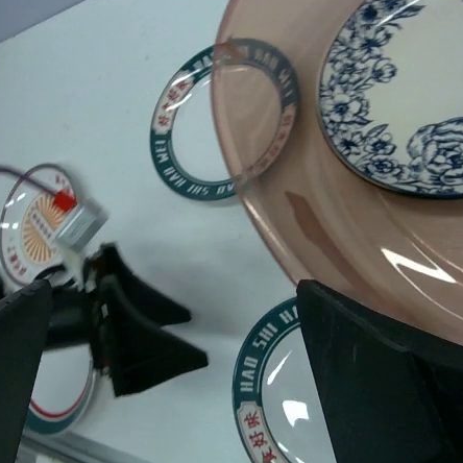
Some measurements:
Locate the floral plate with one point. (422, 87)
